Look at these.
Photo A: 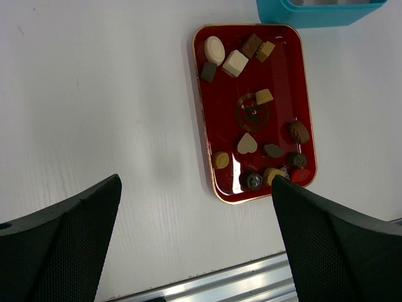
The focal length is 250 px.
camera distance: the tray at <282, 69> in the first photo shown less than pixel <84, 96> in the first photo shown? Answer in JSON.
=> {"result": false}
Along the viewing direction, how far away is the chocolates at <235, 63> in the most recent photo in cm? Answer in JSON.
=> {"result_cm": 33.1}
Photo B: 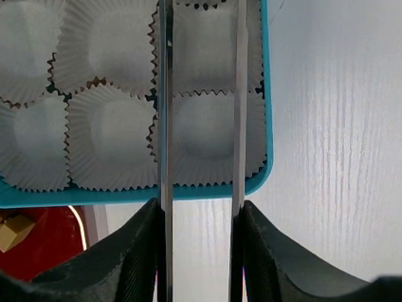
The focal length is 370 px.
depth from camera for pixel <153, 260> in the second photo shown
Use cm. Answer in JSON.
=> {"result_cm": 11.0}
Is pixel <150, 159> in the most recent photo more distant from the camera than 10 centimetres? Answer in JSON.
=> {"result": true}
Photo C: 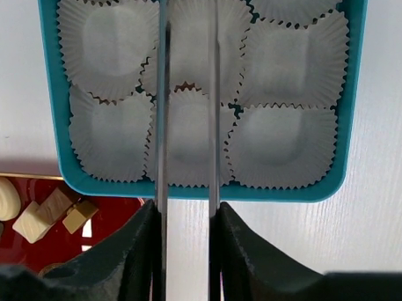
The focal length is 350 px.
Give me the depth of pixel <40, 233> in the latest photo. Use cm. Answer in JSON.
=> {"result_cm": 28.1}
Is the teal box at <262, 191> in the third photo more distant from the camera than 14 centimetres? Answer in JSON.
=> {"result": true}
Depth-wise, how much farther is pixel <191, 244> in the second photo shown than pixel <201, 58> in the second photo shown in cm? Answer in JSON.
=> {"result_cm": 4.0}
